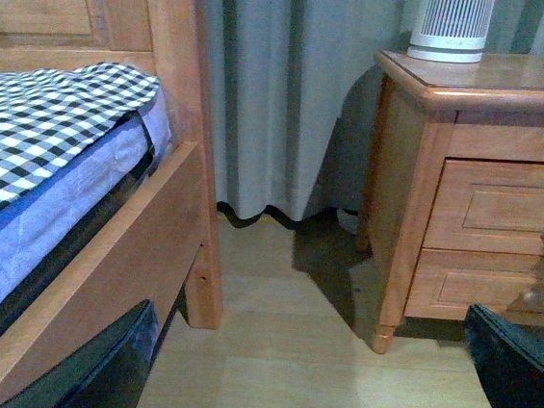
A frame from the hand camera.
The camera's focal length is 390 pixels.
Operator: Is the gripper going to be short of the checked sheet at <42, 126> even after moving 50 cm in the direction it points? True or false?
Robot: False
Operator: Left or right: where is the checked sheet at <42, 126> relative to the jaws? Tell me briefly.
Robot: Confirmed: left.
